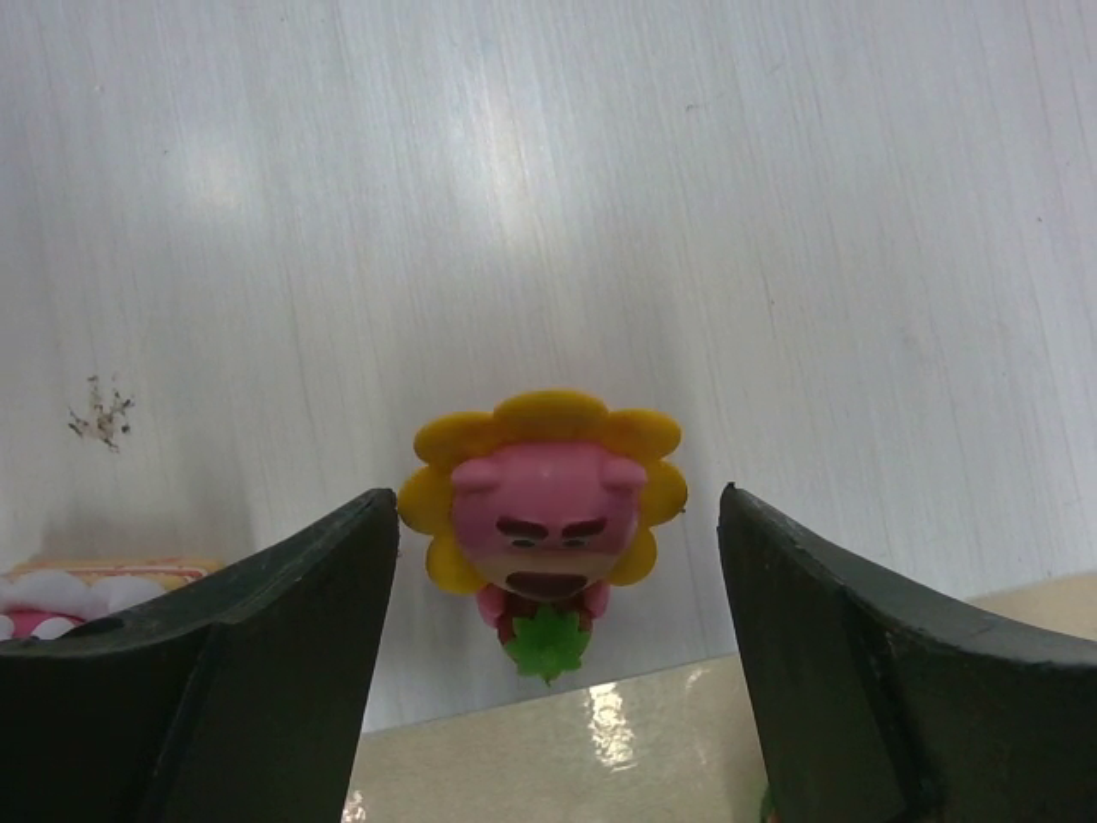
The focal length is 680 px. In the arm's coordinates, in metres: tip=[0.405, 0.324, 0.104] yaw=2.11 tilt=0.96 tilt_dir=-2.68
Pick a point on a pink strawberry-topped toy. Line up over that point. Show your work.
Pink strawberry-topped toy: at (539, 496)
Going straight down, the gripper lands at: (556, 503)
Offset right in the image ≈ -0.006 m
Offset up in the image ≈ 0.002 m
Image right, in the arm's axes = (cos(yaw), sin(yaw)) = (cos(2.11), sin(2.11)) = (-0.513, 0.858)
Image up, in the arm's axes = (-sin(yaw), cos(yaw)) = (-0.858, -0.513)
Move = offset right × image right + offset up × image up = -0.006 × (-0.513, 0.858) + 0.002 × (-0.858, -0.513) = (0.001, -0.006) m
Target = tip + move = (0.405, 0.324) + (0.001, -0.006) = (0.406, 0.318) m
Length of the move = √(0.001² + (-0.006)²) = 0.006 m
Already lined up (within 0.02 m)? 0.006 < 0.02, so yes
